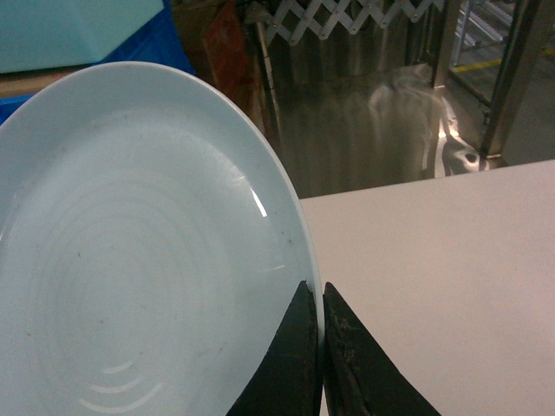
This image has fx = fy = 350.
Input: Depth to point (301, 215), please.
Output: 8.9 cm.
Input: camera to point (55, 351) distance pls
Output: 13.7 cm.
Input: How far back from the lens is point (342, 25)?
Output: 126.4 cm.
